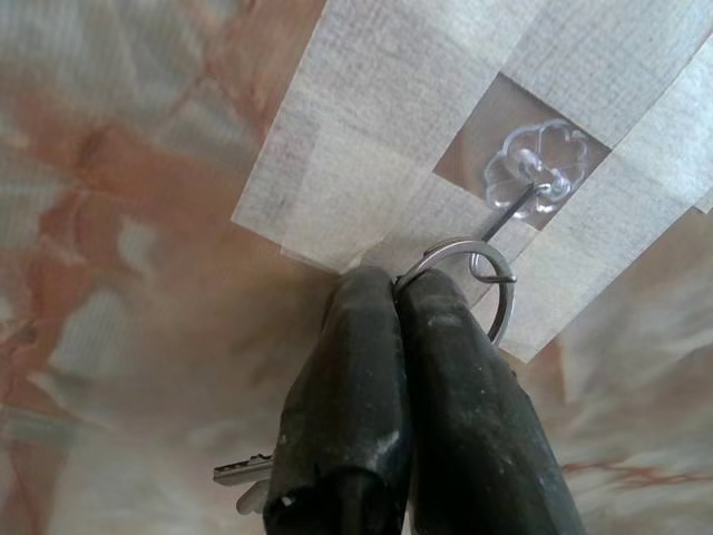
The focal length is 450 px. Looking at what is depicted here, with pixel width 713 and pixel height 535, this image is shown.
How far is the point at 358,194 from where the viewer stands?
0.310ft

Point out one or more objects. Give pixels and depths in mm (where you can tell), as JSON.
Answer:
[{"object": "key ring", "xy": [468, 278]}, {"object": "hook", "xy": [504, 211], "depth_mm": 102}]

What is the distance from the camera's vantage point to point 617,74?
8.6 cm

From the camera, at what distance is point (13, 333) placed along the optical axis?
4.10 inches

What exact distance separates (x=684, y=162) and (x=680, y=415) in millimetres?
126

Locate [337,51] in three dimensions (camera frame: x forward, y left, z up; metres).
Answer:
(0.077, 0.003, 0.036)

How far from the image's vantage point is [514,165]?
0.096 meters

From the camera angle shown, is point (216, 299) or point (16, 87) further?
point (216, 299)

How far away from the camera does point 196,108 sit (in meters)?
0.079

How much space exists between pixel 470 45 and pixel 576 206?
4.7 cm

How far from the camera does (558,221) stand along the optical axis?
0.347ft

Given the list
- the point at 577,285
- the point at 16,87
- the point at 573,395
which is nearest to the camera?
the point at 16,87

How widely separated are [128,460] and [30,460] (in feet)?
0.089

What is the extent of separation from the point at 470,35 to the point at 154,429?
0.134m

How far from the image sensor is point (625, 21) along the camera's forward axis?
80 mm

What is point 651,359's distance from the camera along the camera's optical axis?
0.490 ft

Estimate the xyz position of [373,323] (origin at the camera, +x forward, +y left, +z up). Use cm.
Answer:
(8.3, -0.3, -1.1)

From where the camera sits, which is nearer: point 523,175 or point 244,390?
point 523,175
